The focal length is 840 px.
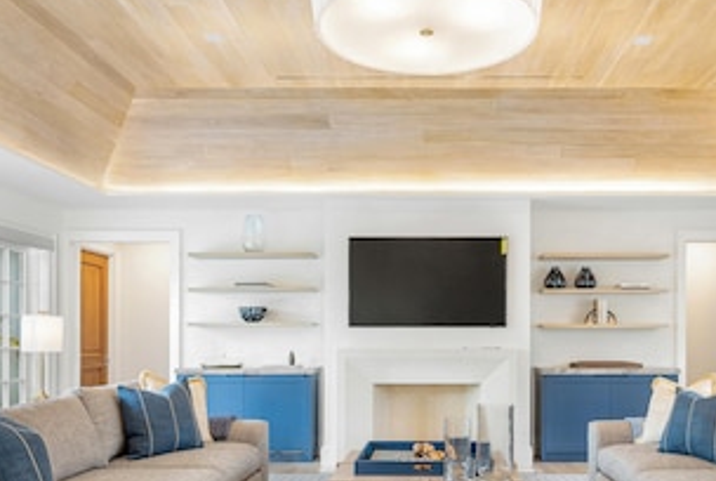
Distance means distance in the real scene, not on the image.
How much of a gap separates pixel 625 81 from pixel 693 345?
175 inches

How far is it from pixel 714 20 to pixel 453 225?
293 cm

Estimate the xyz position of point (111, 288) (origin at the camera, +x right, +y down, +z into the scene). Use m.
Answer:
(-2.77, 0.57, 9.81)

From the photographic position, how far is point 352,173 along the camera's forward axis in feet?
22.5

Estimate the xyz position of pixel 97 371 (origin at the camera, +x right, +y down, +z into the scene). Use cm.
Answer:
(-290, 149, 961)

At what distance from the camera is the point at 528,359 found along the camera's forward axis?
6960mm

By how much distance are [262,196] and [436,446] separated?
298cm

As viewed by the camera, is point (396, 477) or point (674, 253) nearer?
point (396, 477)

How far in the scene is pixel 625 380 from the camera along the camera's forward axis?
6.91 m

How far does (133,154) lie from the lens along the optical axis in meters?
6.88

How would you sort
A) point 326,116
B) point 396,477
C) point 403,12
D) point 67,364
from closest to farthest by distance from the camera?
point 403,12
point 396,477
point 326,116
point 67,364

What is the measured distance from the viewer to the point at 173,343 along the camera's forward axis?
25.2 feet

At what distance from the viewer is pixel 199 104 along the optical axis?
21.2ft

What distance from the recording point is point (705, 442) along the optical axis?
4.31 metres

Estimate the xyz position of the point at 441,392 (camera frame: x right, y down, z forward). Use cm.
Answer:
(73, 133, 720)

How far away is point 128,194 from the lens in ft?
23.4

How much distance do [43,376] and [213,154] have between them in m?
2.26

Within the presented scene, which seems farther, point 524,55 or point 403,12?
point 524,55

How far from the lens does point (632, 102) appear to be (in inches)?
240

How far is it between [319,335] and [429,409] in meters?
1.23

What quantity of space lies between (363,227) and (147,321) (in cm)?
378

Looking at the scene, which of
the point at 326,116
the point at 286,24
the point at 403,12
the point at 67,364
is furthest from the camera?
the point at 67,364

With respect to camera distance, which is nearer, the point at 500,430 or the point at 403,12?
the point at 403,12
